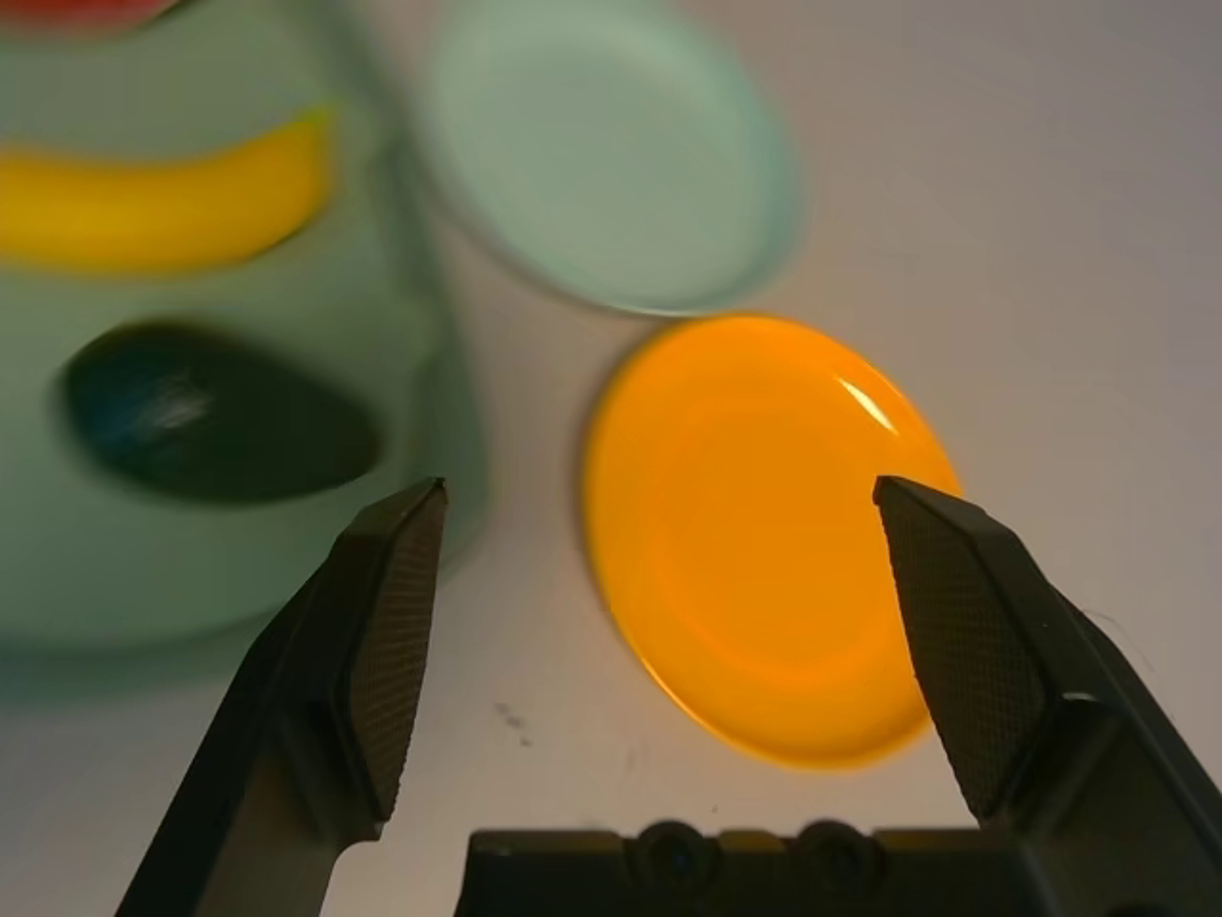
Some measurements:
<question>Would the centre of the photo get closer to the dark green toy avocado if the dark green toy avocado were nudged slightly rightward?</question>
<answer>Yes</answer>
<question>Would turning the camera left swing it toward or away from the dark green toy avocado?</question>
<answer>Toward</answer>
